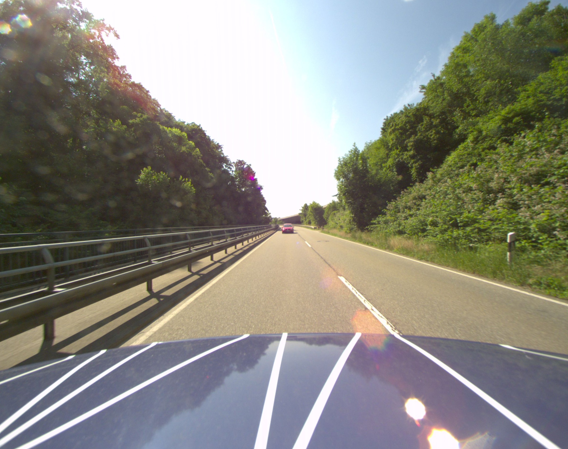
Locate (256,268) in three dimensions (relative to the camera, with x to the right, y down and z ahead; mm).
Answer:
(-1014, 1663, 8192)

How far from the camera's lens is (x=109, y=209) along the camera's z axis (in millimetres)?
22233

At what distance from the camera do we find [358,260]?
927cm

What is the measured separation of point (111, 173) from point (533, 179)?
103ft

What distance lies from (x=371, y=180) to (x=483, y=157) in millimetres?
8126

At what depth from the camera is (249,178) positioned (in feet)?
185

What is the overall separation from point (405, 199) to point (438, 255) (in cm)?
819

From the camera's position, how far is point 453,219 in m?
8.41

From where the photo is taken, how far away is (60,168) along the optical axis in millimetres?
17700

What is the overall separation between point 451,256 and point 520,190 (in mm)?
4251

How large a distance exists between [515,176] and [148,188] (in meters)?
24.4

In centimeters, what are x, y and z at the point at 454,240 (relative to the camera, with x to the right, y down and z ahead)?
(633, 57, 799)

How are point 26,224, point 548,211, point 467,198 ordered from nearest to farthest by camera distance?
point 548,211
point 467,198
point 26,224

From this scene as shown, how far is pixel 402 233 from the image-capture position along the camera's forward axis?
12.8 meters

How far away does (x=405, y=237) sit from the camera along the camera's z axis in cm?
1242

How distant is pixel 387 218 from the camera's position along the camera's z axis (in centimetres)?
1612

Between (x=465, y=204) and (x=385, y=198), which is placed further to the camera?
(x=385, y=198)

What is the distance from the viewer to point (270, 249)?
561 inches

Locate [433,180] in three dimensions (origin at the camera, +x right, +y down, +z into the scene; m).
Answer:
(9.67, -2.84, 13.94)

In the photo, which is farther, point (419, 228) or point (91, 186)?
point (91, 186)

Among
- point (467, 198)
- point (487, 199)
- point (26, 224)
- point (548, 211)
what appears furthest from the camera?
point (26, 224)

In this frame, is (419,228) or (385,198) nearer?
(419,228)

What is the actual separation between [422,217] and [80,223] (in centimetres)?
2211
